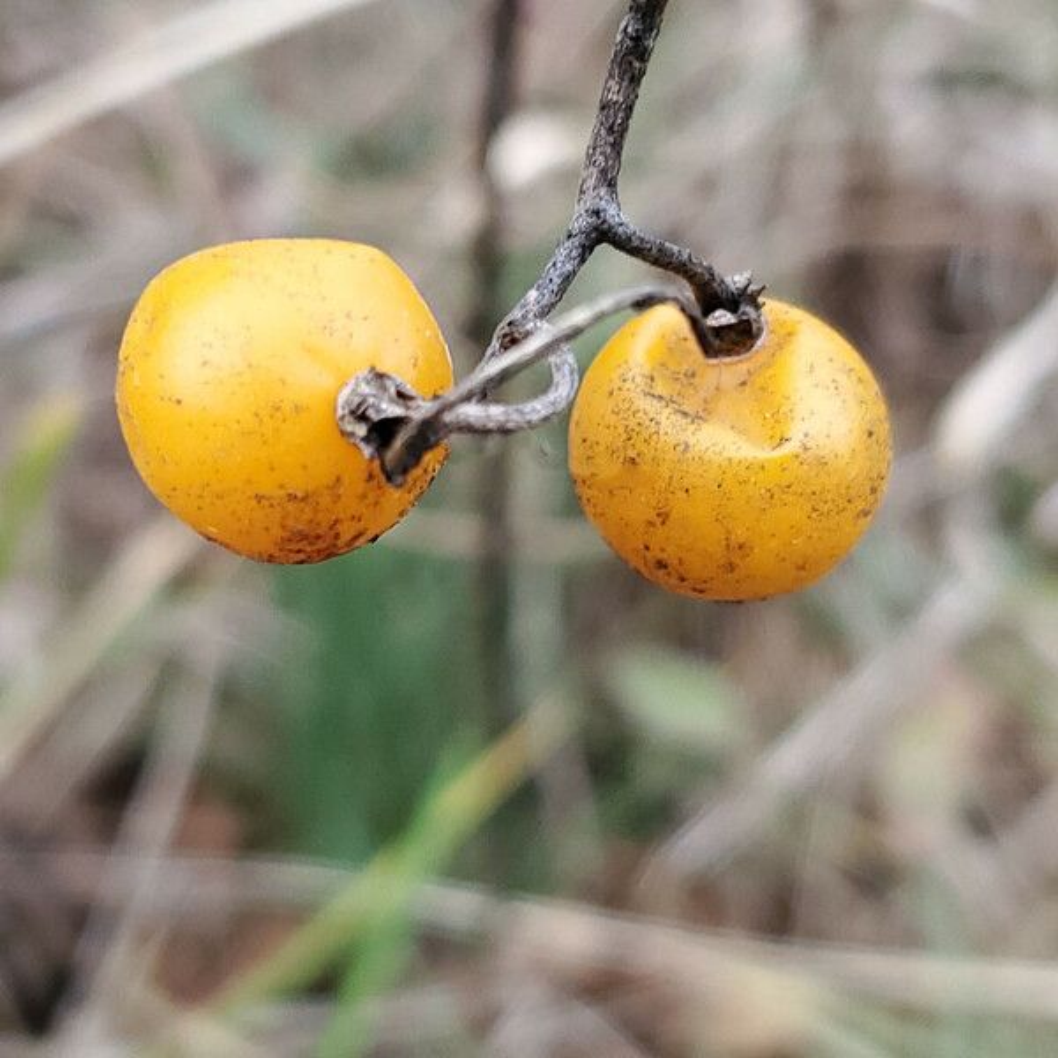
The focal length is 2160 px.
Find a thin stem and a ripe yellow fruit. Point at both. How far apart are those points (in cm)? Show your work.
Thin stem: pixel (478, 383), depth ≈ 7.7 cm
Ripe yellow fruit: pixel (272, 394), depth ≈ 8.0 cm
Difference in the image plane ≈ 0.8 cm
Depth difference = 8.0 − 7.7 = 0.3 cm
Straight-line distance = √(difference in the image plane² + depth difference²) = √(0.8² + 0.3²) = 0.9 cm
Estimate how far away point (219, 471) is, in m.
0.081
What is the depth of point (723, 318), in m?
0.092
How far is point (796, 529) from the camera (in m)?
0.087
